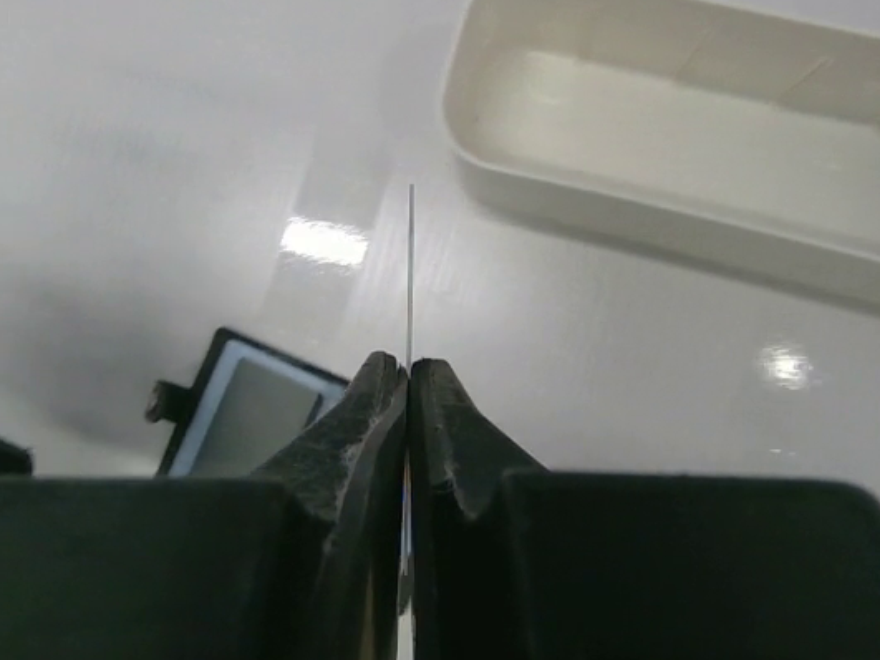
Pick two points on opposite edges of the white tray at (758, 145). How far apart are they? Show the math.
Physical size ≈ 11.7 cm
Edge pixels: (688, 255), (741, 11)
Size in the image = sqrt((741 - 688)^2 + (255 - 11)^2) = 250 px
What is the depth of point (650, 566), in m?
0.031
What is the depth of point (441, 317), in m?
0.361
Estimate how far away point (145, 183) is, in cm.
38.6
